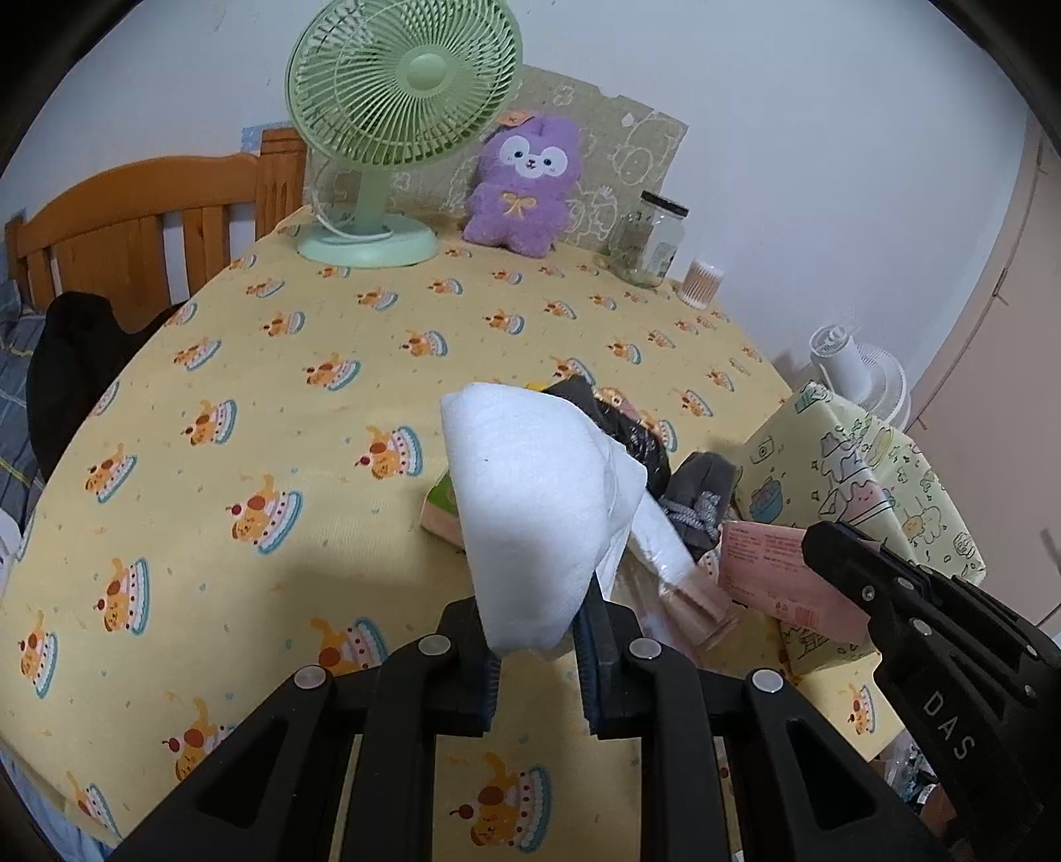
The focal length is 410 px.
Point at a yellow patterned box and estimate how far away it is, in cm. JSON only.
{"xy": [823, 459], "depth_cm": 18.8}
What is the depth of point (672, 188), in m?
0.531
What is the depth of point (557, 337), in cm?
35.2
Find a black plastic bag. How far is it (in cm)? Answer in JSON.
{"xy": [642, 444], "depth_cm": 21.5}
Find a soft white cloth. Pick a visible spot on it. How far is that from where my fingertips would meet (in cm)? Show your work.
Where the fingertips would meet: pixel (533, 569), depth ≈ 13.1 cm
Soft white cloth: pixel (547, 489), depth ≈ 9.3 cm
Forward = object depth - fingertip depth = 9.3 - 13.1 = -3.8 cm
Right of the fingertips ≈ 0.3 cm
Down from the fingertips ≈ -2.9 cm
Distance = √(forward² + right² + down²) = √((-3.8)² + 0.3² + (-2.9)²) = 4.8 cm
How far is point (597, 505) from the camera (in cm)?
9.9
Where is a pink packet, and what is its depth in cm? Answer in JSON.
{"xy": [764, 573], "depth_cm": 14.8}
